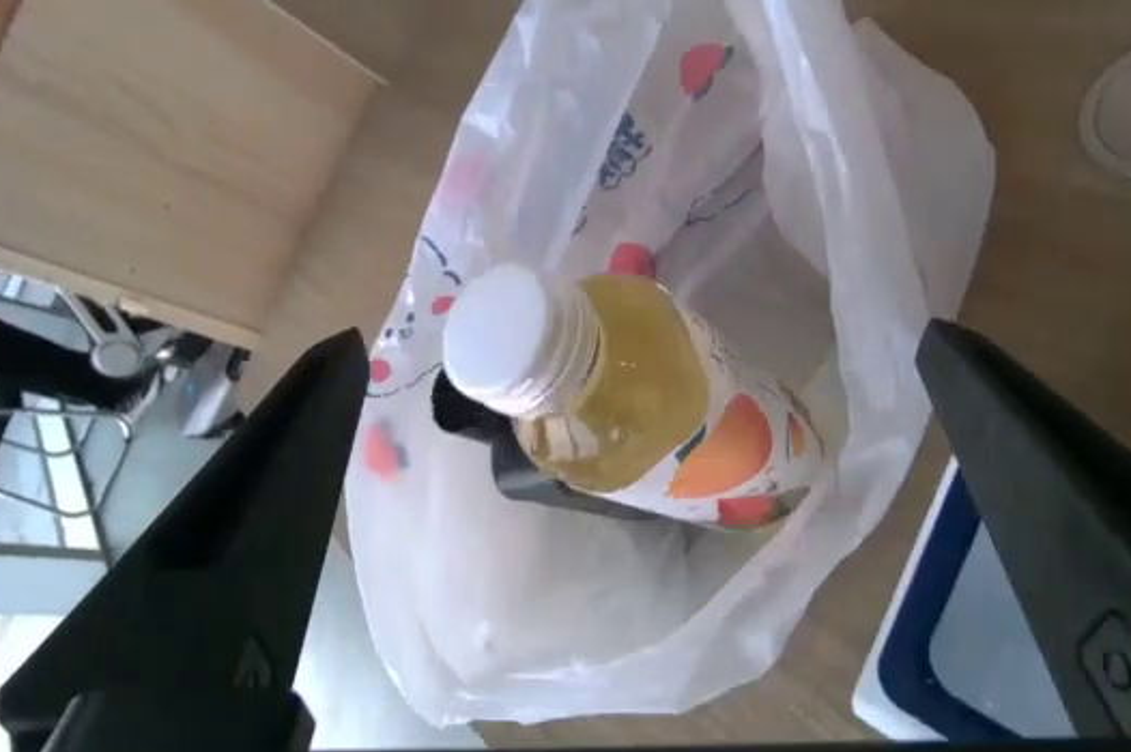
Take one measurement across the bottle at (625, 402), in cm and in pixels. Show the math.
Real span ≈ 6.6 cm
Edge pixels: (563, 480), (695, 315)
Apparent span = √((695 - 563)² + (480 - 315)²) = 211 px
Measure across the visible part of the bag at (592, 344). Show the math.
Real span ≈ 21.7 cm
Edge pixels: (410, 270), (906, 471)
Apparent span = √((906 - 410)² + (471 - 270)²) = 535 px
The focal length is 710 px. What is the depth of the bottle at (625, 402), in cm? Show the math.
Depth = focal length × real span / apparent span = 710 × 6.6 / 211 = 22.2 cm
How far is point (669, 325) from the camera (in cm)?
21.5
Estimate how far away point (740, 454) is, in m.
0.240
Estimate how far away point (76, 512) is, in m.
2.402
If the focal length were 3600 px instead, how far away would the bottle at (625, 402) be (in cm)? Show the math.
Depth = focal length × real span / apparent span = 3600 × 6.6 / 211 = 112.6 cm
